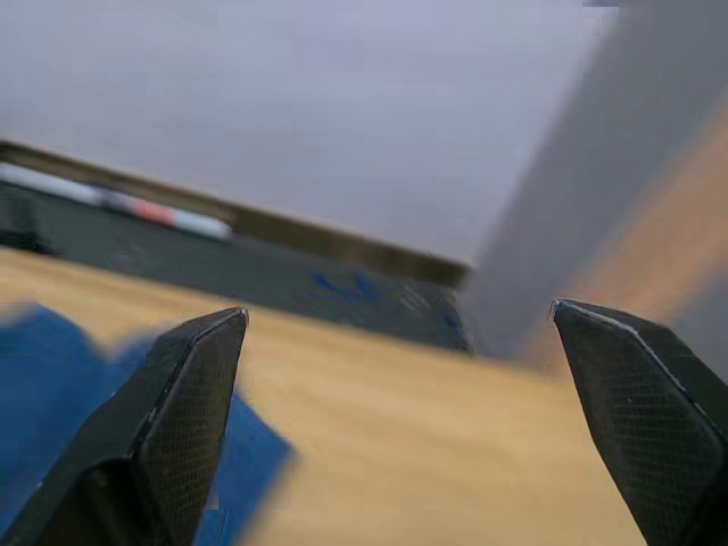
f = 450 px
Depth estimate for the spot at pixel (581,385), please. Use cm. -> 9.2 cm.
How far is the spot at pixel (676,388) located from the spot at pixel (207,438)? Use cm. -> 7.7 cm.
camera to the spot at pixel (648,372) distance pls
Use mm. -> 71 mm.
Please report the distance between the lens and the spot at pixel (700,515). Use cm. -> 6.2 cm.
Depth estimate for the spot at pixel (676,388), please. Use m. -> 0.065 m.
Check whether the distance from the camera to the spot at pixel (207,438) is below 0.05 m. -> No.
